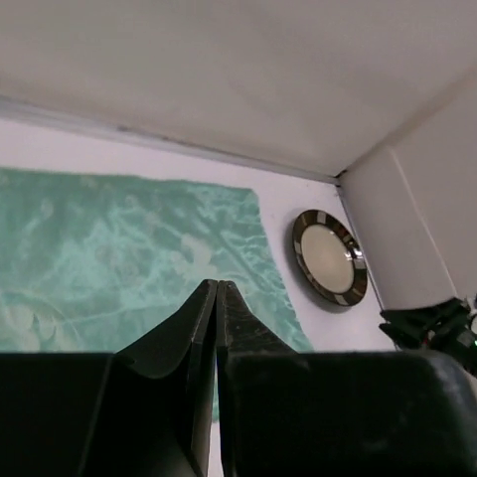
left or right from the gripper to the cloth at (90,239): left
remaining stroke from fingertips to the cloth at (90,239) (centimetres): 26
